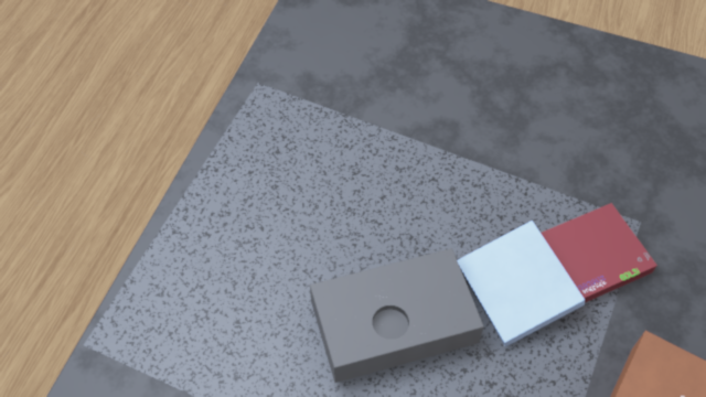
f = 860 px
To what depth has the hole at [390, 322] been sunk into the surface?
0.8cm.
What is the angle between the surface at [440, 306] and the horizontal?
0°.
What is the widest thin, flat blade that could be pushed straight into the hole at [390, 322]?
3.1cm.
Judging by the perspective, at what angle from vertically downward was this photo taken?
32°.
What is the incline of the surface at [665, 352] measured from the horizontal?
0°.
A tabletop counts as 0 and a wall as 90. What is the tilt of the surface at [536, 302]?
14°.
